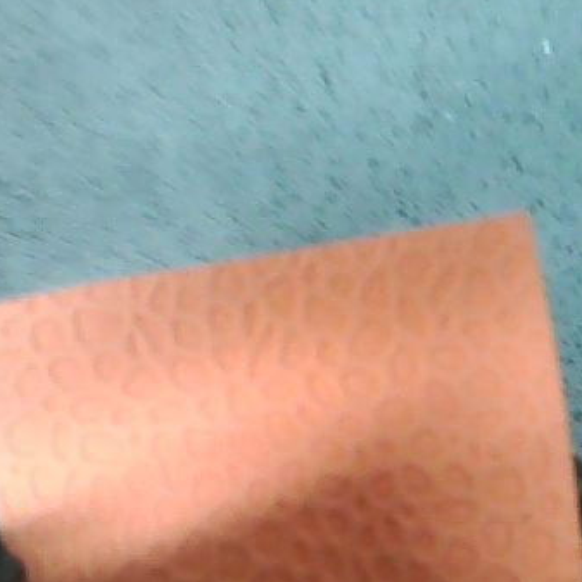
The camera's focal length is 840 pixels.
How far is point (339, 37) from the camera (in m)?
0.25
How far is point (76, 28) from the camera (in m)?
0.26
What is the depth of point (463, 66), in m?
0.25
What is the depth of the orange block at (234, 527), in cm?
8.6
